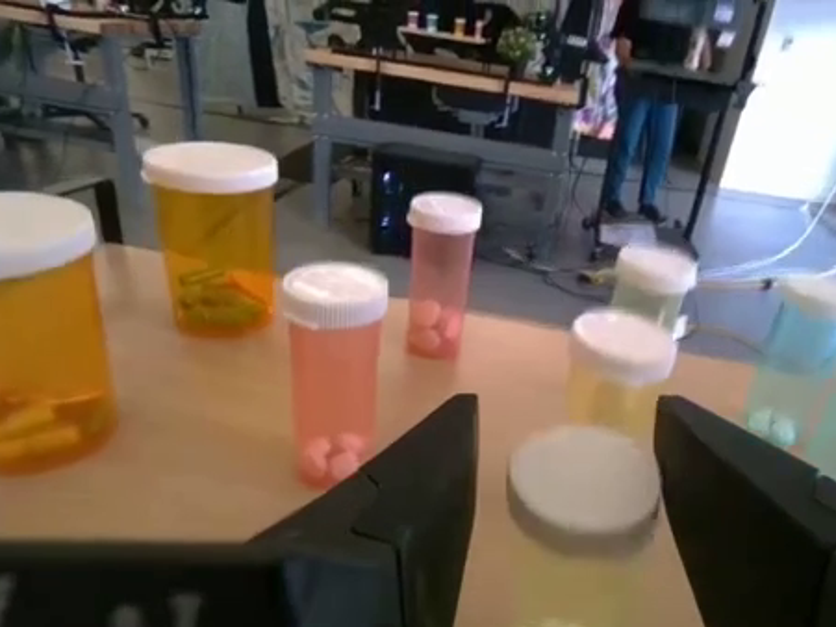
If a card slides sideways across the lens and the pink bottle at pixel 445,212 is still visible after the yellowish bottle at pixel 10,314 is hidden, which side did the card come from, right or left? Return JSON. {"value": "left"}
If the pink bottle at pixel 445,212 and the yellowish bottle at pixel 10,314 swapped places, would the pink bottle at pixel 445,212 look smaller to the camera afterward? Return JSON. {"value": "no"}
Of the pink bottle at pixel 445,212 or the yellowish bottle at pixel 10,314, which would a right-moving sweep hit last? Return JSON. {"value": "the pink bottle"}
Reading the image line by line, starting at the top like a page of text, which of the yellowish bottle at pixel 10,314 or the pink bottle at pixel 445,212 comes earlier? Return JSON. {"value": "the pink bottle"}
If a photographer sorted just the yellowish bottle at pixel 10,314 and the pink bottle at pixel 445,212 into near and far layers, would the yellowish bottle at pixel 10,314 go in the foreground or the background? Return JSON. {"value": "the foreground"}
